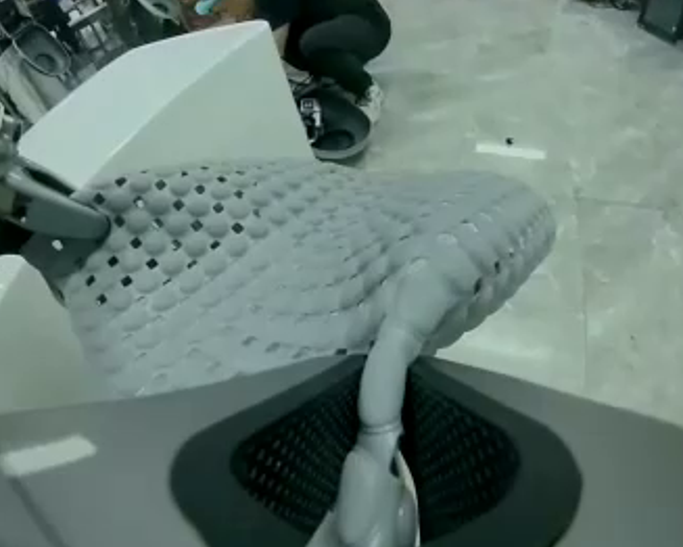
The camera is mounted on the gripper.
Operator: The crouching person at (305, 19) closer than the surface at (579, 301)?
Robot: no
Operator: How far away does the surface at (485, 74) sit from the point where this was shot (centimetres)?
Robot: 123.1 centimetres from the camera.
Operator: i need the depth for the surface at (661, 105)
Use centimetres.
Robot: It's roughly 84.2 centimetres from the lens.
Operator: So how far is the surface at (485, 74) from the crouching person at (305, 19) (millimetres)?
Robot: Just about 930 millimetres.
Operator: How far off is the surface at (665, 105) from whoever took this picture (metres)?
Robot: Approximately 0.835 metres.
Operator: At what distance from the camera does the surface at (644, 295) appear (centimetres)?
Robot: I'd estimate 60.5 centimetres.
